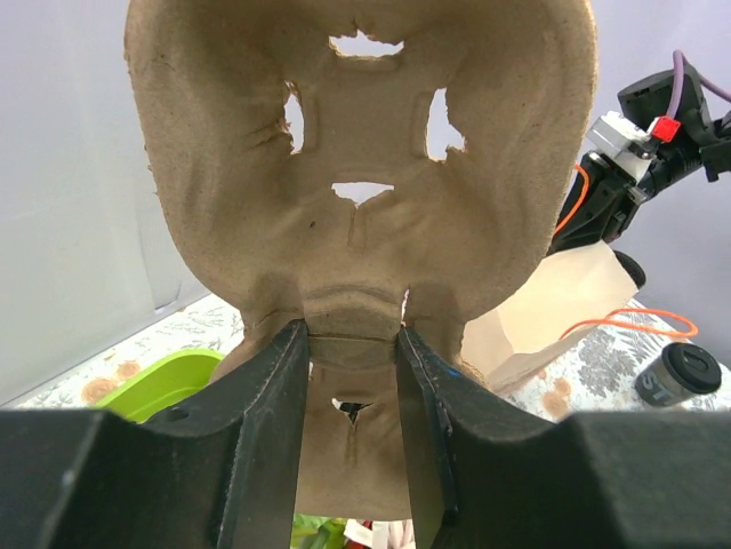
Question: The surface at (653, 289) is how far from the camera? No need to be exact.
Answer: Around 92 cm.

Question: From the camera, how far is the surface at (392, 475)? No need to be exact.
Answer: About 16 cm.

Question: Range to the surface at (246, 175)? No need to be exact.
Answer: About 13 cm.

Question: Is it the case that the surface at (609, 138) is closer to the camera than the surface at (157, 111)?
Answer: No

Question: How far is it from the surface at (609, 138) over to the surface at (358, 329)? No need to be exact.
Answer: Approximately 41 cm.

Question: How far does the surface at (358, 329) lie from the point of view of this shot? No need to be exact.
Answer: Somewhere near 14 cm.

Question: The surface at (49, 241) — depth? No need to be exact.
Answer: About 44 cm.

